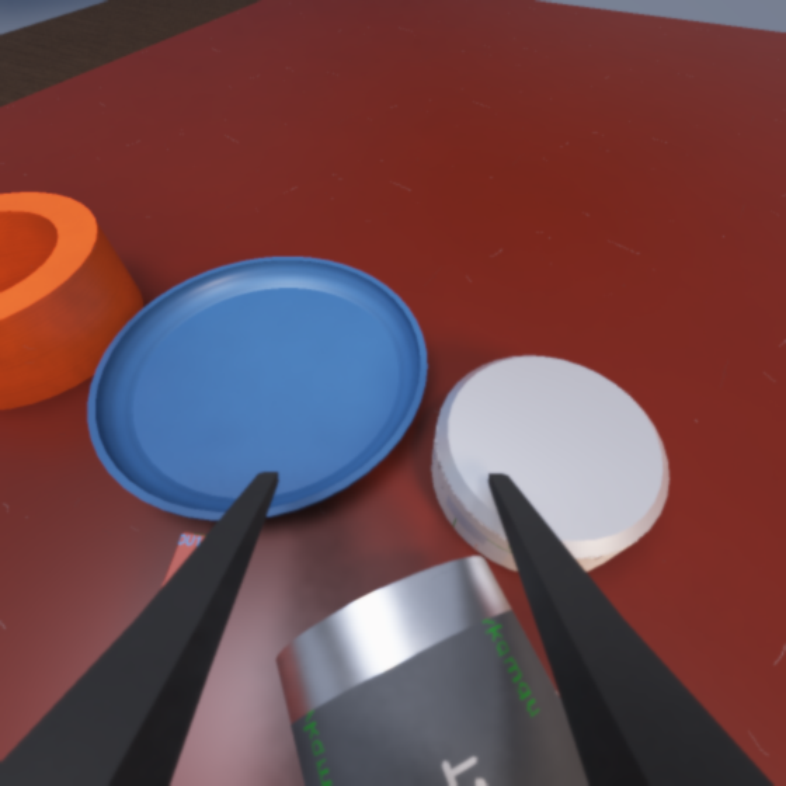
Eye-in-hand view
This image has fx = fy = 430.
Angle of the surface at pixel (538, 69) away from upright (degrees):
90 degrees
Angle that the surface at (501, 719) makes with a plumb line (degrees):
69 degrees
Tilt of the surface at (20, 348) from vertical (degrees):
0 degrees
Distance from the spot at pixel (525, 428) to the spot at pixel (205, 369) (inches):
6.2 inches
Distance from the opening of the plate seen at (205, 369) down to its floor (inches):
0.5 inches
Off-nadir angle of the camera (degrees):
36 degrees
